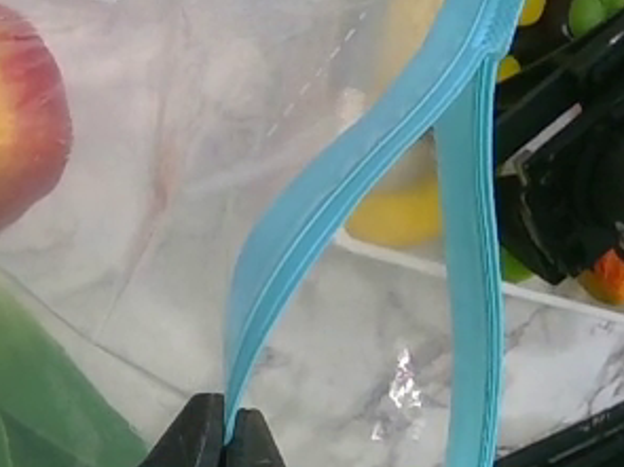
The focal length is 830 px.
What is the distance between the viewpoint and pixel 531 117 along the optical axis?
0.390m

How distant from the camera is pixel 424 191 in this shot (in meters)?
0.389

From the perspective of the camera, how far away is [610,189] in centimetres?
37.3

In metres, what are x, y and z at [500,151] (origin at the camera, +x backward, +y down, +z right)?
(-0.393, -0.037, 0.086)

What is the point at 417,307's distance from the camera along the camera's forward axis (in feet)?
1.601

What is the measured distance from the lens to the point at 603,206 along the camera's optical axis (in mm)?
377

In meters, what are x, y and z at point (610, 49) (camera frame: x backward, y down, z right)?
(-0.387, -0.081, 0.132)

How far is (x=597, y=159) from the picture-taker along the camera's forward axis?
0.379 meters

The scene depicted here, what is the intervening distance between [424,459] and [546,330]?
128 millimetres

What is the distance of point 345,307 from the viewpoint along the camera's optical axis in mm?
458

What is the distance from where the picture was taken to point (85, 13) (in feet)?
1.207

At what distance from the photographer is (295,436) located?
441mm

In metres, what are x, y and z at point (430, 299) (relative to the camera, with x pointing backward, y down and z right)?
(-0.494, 0.039, 0.069)
